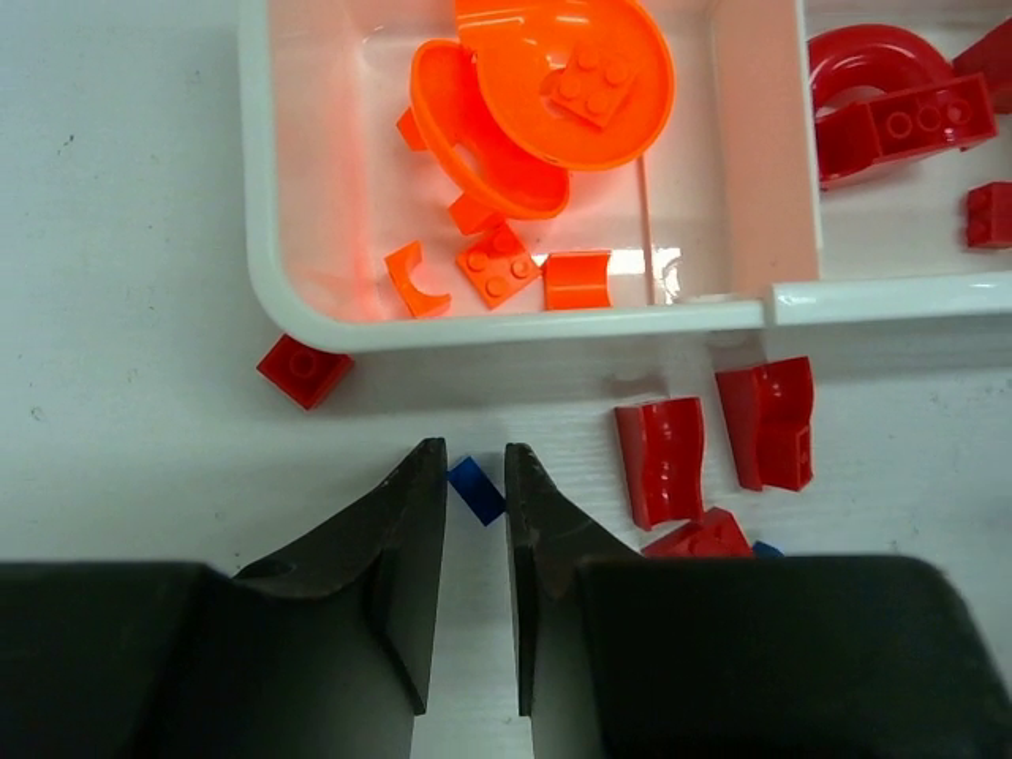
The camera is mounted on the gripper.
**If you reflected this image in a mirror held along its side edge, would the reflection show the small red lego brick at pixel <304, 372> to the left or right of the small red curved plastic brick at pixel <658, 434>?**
Right

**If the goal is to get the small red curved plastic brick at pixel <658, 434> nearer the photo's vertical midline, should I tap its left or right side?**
Right

